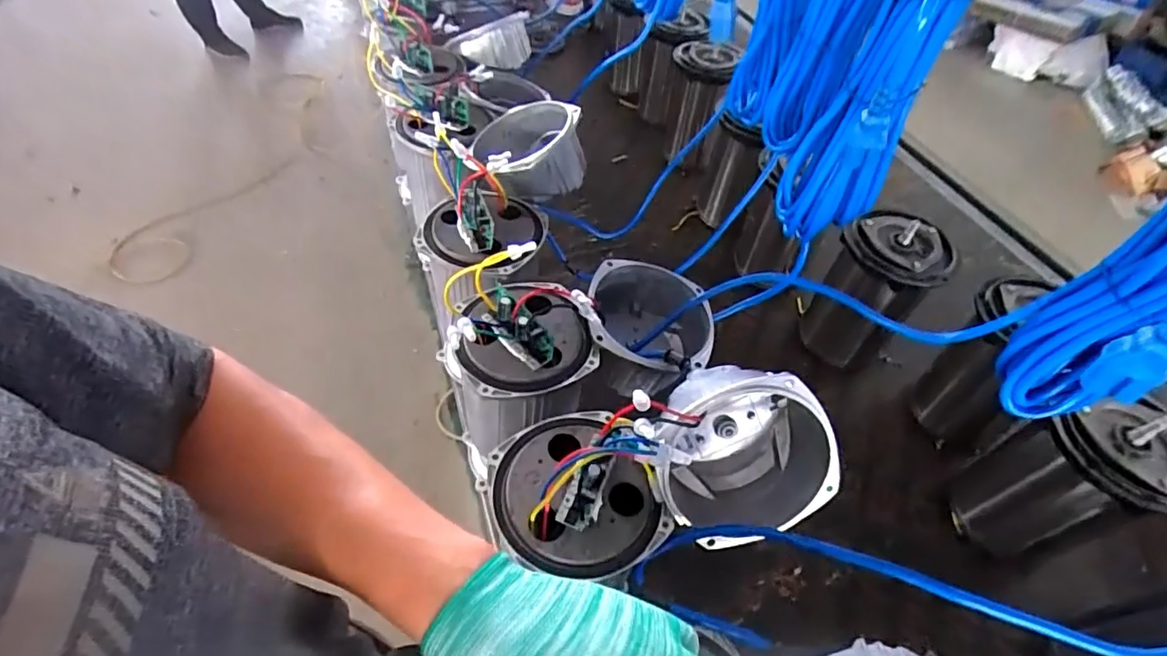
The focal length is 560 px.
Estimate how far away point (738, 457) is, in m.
0.41
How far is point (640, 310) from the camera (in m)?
0.54
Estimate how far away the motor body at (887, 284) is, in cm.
78.5
